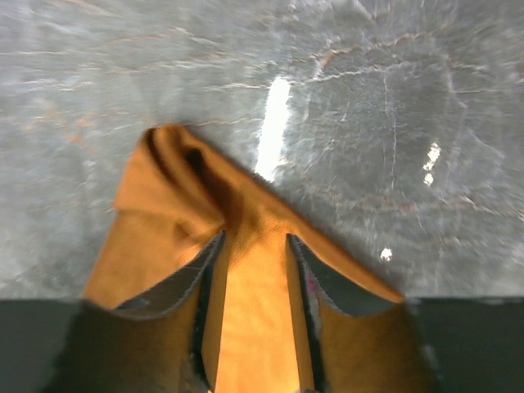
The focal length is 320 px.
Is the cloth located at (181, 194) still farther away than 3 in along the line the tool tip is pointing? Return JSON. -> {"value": false}
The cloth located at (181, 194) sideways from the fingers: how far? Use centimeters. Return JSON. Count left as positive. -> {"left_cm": 4.1}
